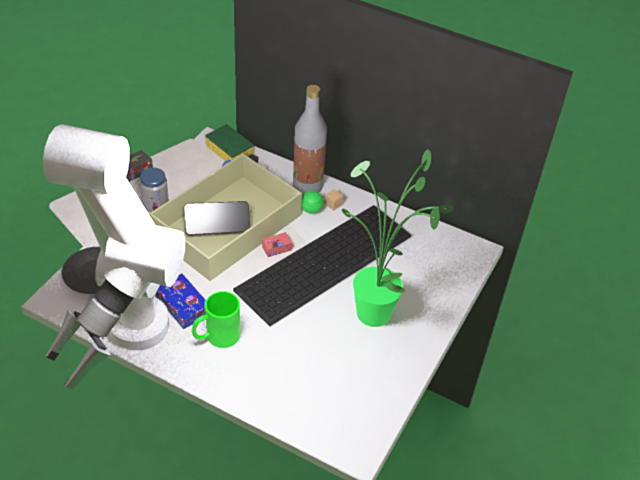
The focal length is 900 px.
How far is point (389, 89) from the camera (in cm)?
223.2
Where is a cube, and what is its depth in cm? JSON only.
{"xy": [333, 199], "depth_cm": 218.9}
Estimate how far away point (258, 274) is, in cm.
203.2
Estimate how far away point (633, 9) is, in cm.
464.7
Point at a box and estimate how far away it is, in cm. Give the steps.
Location: (182, 301)
Endpoints: (168, 311), (195, 288)
Size in the image = √((195 - 168)² + (311 - 288)²) = 35 px
True size ≈ 7.8 cm
Distance = focal length · true size / size in the image = 900 · 7.8 / 35 = 200.6 cm
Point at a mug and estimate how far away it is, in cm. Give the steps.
Location: (217, 326)
Endpoints: (210, 343), (234, 295)
Size in the image = √((234 - 210)² + (343 - 295)²) = 54 px
True size ≈ 11.5 cm
Distance = focal length · true size / size in the image = 900 · 11.5 / 54 = 191.7 cm
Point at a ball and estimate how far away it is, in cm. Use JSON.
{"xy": [312, 202], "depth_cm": 215.7}
